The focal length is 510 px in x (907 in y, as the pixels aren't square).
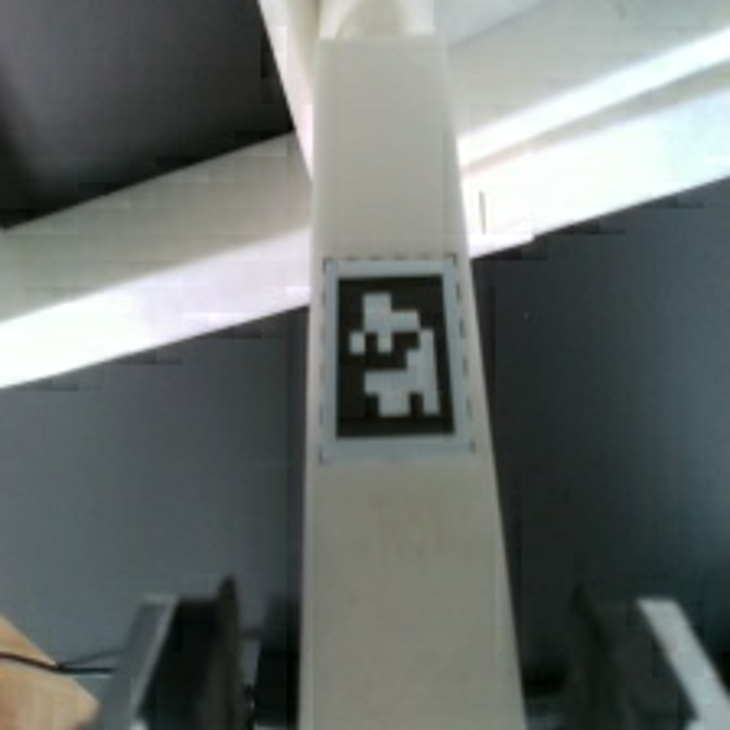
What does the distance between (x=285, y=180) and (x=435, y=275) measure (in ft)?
0.349

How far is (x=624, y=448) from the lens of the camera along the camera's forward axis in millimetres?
283

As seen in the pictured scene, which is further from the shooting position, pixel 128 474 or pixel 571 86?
pixel 128 474

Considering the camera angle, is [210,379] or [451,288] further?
[210,379]

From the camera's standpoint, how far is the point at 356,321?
8.1cm

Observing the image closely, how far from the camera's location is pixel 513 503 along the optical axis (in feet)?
1.017

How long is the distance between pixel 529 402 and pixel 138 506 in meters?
0.229

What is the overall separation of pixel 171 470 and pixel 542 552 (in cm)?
23.4

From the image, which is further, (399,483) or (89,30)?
(89,30)

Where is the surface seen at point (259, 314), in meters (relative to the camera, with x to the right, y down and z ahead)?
(-0.040, -0.009, 0.186)

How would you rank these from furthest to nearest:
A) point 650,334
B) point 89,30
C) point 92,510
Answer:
1. point 92,510
2. point 650,334
3. point 89,30

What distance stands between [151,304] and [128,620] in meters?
0.258

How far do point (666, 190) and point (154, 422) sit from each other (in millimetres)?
239

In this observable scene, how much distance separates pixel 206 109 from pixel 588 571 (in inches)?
11.66

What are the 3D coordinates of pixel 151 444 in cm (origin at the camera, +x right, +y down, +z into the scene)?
(-12.0, 2.6, 28.2)

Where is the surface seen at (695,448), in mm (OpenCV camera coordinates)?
(179, 27, 284)

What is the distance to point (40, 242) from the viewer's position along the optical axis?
198 millimetres

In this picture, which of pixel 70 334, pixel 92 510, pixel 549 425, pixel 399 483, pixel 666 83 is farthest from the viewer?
pixel 92 510

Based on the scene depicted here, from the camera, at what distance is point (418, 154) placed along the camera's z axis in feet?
0.306

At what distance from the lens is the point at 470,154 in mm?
157

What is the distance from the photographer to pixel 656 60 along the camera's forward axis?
147mm

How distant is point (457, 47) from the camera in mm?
168

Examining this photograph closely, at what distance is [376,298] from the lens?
3.26 inches
